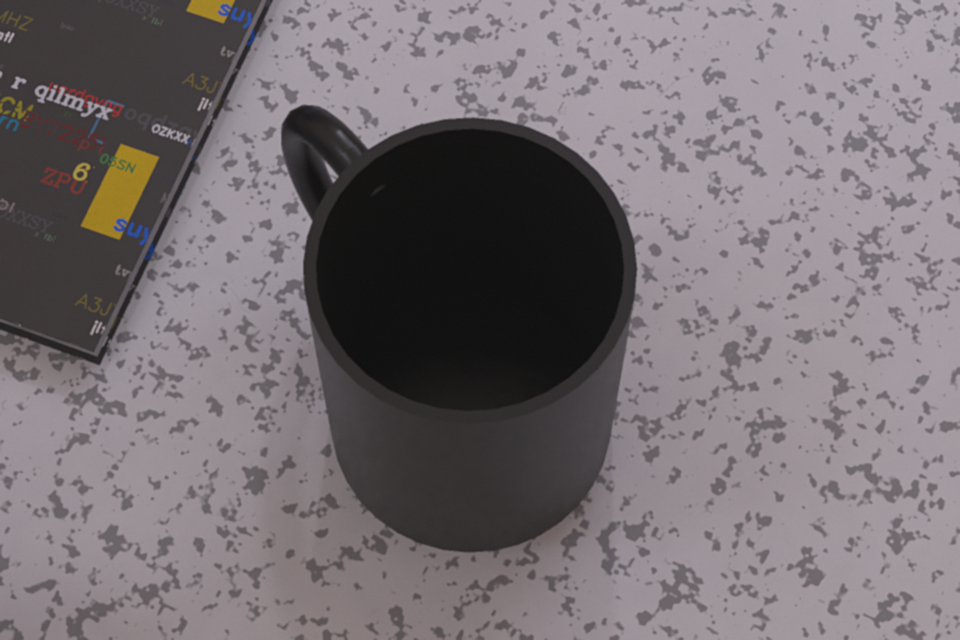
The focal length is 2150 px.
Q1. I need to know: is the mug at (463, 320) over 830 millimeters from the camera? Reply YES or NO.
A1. NO

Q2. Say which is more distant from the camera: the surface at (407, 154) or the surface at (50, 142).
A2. the surface at (50, 142)

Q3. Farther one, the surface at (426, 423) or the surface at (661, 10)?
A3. the surface at (661, 10)

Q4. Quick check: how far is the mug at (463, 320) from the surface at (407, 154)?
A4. ~93 millimeters

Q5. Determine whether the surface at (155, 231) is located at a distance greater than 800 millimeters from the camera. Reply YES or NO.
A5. NO

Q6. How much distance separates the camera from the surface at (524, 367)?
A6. ~589 millimeters

